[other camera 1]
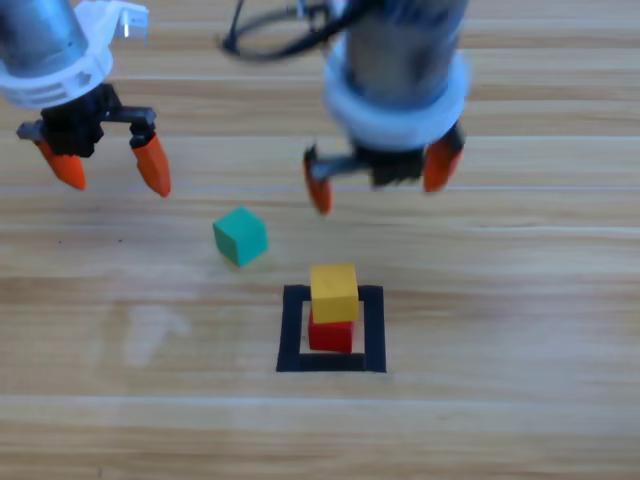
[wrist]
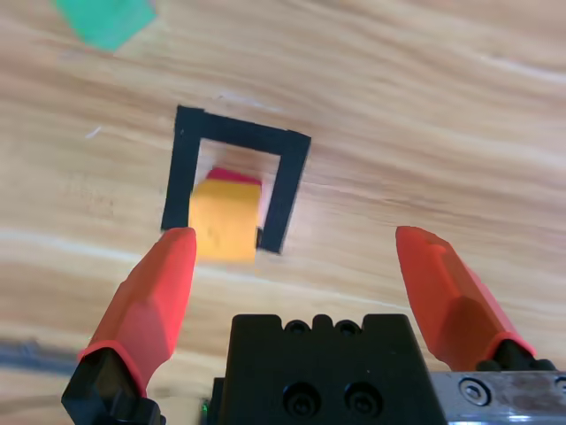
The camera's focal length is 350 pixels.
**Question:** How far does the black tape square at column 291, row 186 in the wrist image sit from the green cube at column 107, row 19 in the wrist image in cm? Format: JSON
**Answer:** {"estimate_cm": 16.2}

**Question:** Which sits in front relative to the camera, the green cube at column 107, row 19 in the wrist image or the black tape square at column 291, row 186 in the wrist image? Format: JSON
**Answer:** {"estimate": "green cube"}

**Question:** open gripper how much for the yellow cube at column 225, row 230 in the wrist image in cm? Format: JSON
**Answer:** {"estimate_cm": 4.0}

